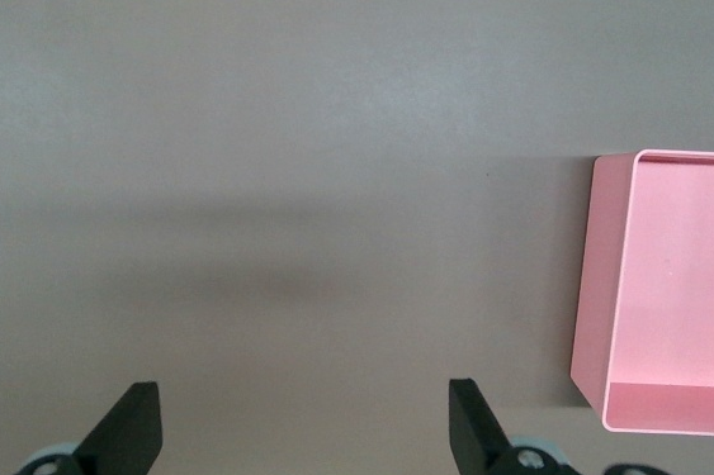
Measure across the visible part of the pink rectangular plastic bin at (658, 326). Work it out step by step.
Actual span ≈ 32.8 cm
Opposite edges: (656, 151), (656, 431)
Span in the image = 431 − 151 = 280 px
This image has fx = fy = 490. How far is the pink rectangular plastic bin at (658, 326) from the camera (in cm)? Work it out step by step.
Distance = focal length × actual span / span in the image = 490 × 32.8 / 280 = 57.4 cm
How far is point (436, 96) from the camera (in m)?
0.60
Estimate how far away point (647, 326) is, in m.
0.64
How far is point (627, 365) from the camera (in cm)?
64.5
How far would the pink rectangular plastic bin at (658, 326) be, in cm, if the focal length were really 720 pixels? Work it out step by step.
Distance = focal length × actual span / span in the image = 720 × 32.8 / 280 = 84.3 cm
